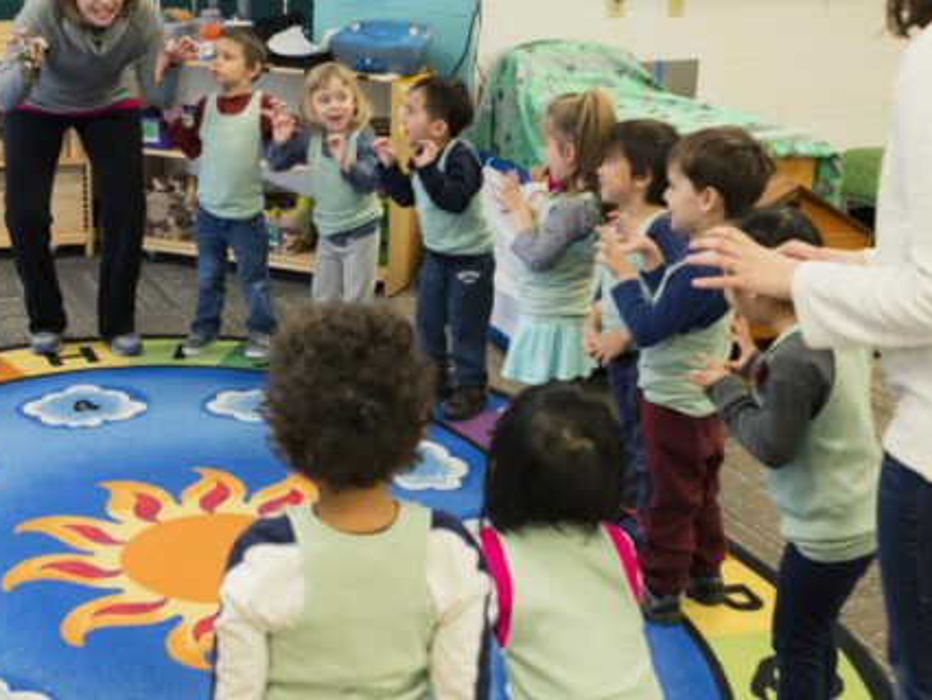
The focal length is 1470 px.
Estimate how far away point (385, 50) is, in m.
5.074
